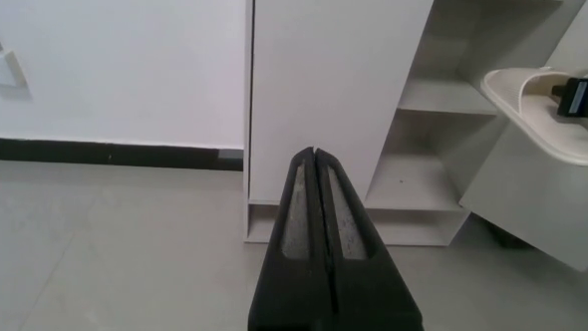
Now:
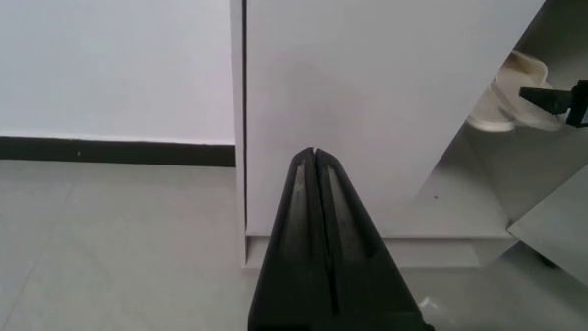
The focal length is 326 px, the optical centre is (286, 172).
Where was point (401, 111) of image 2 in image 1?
[358, 91]
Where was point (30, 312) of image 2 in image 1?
[72, 273]
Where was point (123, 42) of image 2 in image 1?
[160, 64]
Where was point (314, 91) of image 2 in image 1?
[301, 76]
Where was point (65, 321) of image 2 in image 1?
[101, 280]
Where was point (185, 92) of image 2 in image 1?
[203, 104]
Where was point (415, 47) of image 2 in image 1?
[361, 46]
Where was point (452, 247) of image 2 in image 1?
[420, 228]
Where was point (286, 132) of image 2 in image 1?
[283, 106]
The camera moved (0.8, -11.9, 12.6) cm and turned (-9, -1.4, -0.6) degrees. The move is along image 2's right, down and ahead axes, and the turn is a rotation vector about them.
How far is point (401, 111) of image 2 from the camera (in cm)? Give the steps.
Same point in image 1: (358, 91)
Lens distortion: small
With the camera's turn undone = (358, 91) rotated by (9, 1.4, 0.6) degrees = (372, 34)
Disparity in y = 34 - 111 = -77 px
Pixels from centre = 34 - 172 = -138 px
Depth = (focal length * move down - pixels from centre * move ahead) / disparity = (326 * (-11.9) - (-138) * 12.6) / (-77) = (-3879.4 - (-1738.8)) / (-77) = -2140.6 / (-77) = 27.8 cm
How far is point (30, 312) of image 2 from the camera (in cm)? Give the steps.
Same point in image 1: (72, 273)
Lens distortion: small
With the camera's turn undone = (72, 273) rotated by (9, 1.4, 0.6) degrees = (90, 216)
Disparity in y = 216 - 312 = -96 px
Pixels from centre = 216 - 172 = 44 px
Depth = (focal length * move down - pixels from centre * move ahead) / disparity = (326 * (-11.9) - 44 * 12.6) / (-96) = (-3879.4 - 554.4) / (-96) = -4433.8 / (-96) = 46.2 cm
